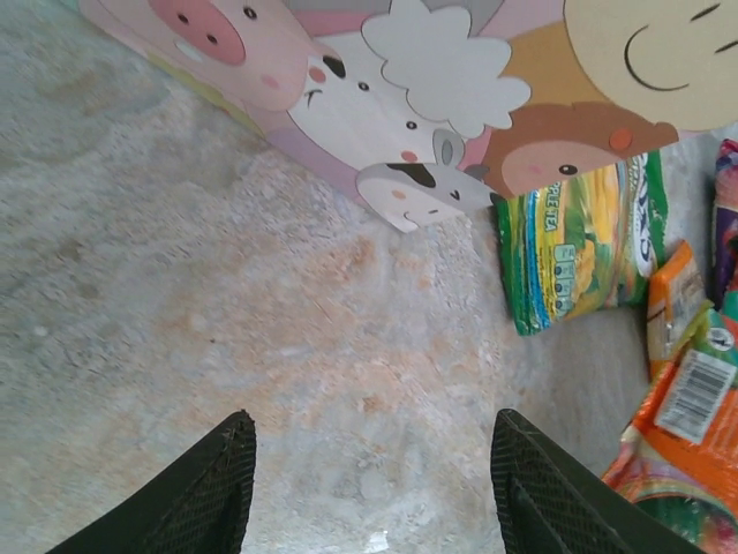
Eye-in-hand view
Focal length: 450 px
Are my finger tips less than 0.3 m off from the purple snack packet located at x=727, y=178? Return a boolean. false
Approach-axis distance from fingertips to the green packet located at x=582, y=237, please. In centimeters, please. roughly 13.8 cm
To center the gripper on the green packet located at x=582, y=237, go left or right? right
